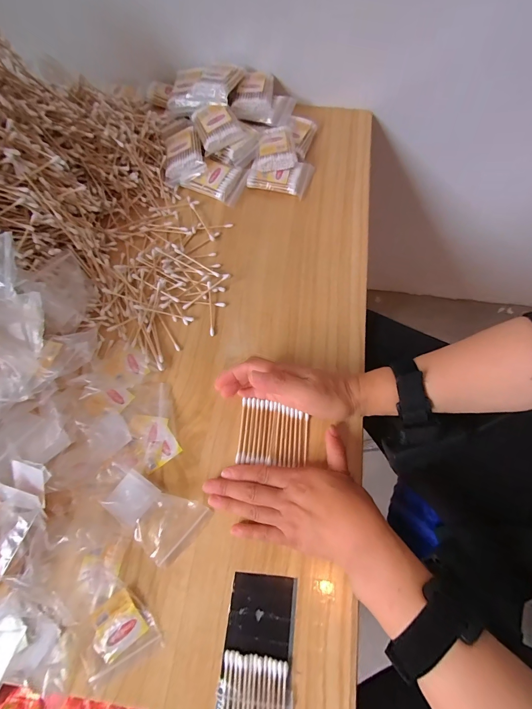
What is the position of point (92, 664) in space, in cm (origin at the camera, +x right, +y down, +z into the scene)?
(-15.5, 27.8, 27.9)

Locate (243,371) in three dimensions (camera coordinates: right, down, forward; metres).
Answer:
(-0.022, 0.017, 0.312)

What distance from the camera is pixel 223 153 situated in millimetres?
462

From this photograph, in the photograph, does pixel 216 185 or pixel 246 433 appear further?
pixel 216 185

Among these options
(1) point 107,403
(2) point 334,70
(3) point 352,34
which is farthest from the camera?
(2) point 334,70

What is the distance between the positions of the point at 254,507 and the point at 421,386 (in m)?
0.191

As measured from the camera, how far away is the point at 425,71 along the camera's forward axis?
0.447 metres

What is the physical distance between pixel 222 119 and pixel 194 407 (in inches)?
15.93

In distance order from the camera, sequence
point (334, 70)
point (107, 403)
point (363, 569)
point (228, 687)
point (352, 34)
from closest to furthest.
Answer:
point (363, 569), point (228, 687), point (107, 403), point (352, 34), point (334, 70)

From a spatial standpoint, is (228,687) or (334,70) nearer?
(228,687)

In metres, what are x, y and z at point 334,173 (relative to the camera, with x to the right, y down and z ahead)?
(0.103, -0.273, 0.470)

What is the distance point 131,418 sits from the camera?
0.346m

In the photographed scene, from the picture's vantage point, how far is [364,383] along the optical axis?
287mm

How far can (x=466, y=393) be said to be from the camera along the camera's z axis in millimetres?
266

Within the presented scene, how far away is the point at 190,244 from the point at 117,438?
0.264m

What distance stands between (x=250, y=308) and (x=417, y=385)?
0.215 metres

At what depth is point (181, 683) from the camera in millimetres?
282

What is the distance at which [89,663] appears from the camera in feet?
0.912

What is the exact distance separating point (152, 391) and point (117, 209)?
0.876 ft

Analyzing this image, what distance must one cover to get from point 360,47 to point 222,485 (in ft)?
1.937

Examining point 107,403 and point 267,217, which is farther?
point 267,217

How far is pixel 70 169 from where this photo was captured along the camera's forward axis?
1.370ft

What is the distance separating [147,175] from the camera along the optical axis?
450 mm
